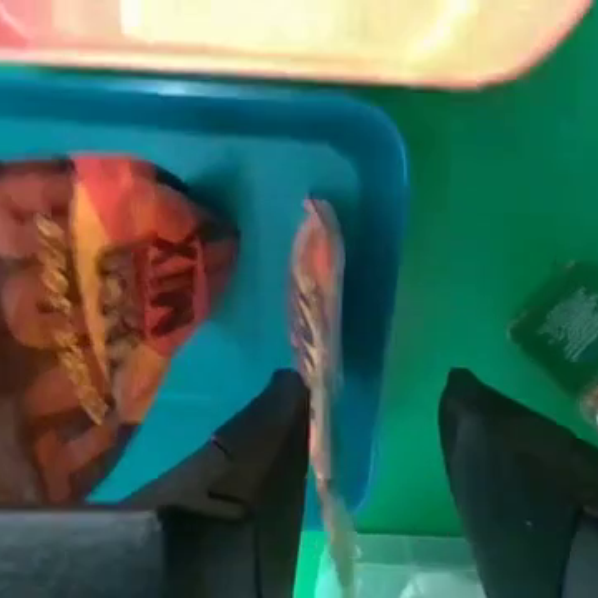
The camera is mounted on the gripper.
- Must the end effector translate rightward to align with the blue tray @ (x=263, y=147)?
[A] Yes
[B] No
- [B]
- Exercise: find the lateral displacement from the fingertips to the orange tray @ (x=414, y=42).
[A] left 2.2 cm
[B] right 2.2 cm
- [B]
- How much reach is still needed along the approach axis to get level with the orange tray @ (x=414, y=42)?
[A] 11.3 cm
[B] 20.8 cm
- [A]
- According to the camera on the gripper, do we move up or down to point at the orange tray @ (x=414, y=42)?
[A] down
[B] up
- [B]
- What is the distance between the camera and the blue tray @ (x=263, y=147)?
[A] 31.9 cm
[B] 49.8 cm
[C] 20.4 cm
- [C]
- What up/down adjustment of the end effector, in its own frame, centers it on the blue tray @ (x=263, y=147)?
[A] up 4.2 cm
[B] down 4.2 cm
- [A]
